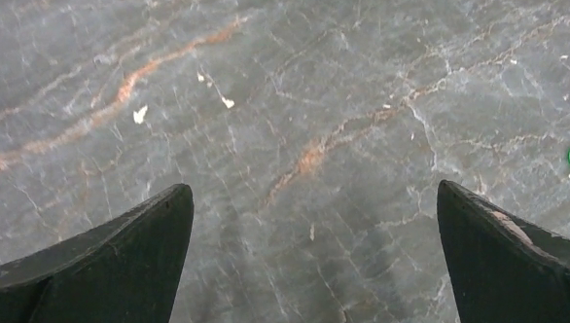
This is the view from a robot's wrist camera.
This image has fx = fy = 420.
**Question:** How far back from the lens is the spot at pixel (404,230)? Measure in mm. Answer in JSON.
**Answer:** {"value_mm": 190}

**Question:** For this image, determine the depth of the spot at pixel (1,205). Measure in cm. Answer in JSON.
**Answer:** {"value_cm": 21.5}

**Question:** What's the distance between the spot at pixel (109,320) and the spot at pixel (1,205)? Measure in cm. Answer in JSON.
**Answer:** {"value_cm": 15.6}

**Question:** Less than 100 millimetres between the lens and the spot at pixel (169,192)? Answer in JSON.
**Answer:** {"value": false}

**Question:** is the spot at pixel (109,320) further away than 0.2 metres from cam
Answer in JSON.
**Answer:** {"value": false}

